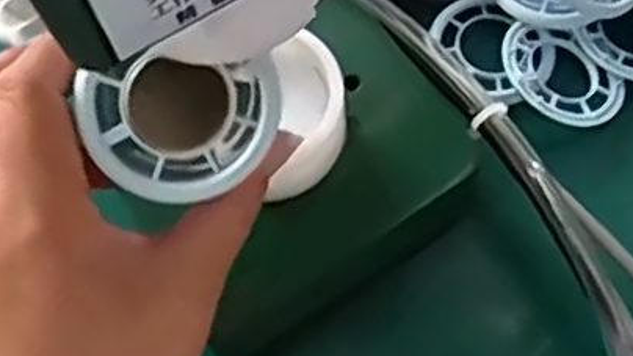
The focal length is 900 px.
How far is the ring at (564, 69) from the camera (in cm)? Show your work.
Edge pixels: (506, 31), (610, 121)
True size ≈ 6.0 cm
Size in pixels = √((610 - 506)² + (121 - 31)²) = 138 px
Distance from the camera = focal length × true size / size in pixels = 900 × 6.0 / 138 = 39.1 cm
